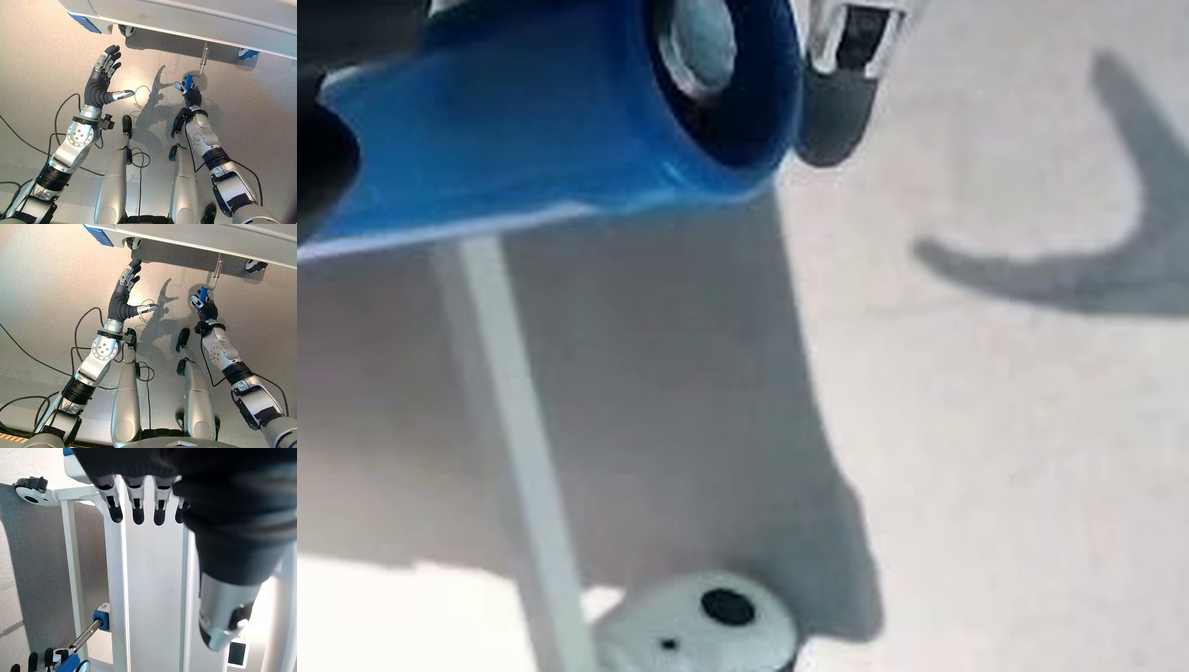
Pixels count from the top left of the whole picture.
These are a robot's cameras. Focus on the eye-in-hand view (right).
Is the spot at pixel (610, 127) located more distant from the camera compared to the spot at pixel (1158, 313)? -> no
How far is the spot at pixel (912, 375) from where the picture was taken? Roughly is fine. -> That's 62cm.
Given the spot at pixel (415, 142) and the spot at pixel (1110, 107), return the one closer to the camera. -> The spot at pixel (415, 142) is nearer.
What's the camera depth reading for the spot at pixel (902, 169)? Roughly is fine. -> 60cm.
